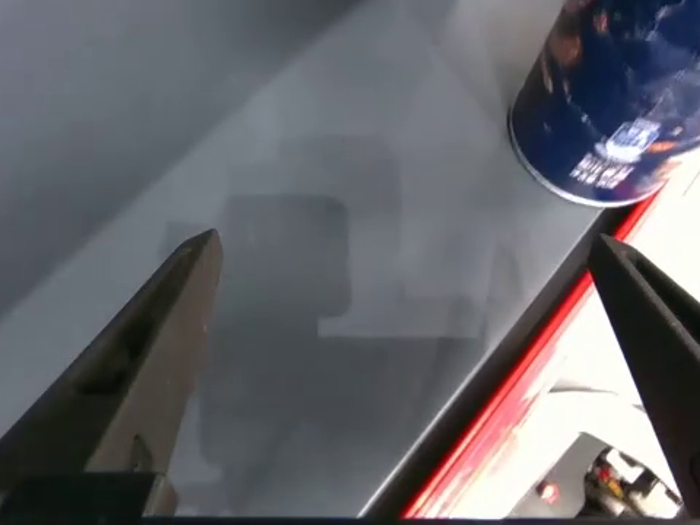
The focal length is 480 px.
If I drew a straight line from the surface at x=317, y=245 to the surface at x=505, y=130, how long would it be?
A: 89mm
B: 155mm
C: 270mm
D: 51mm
A
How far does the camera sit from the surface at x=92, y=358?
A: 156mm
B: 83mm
B
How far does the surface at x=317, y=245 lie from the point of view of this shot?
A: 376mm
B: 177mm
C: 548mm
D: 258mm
B
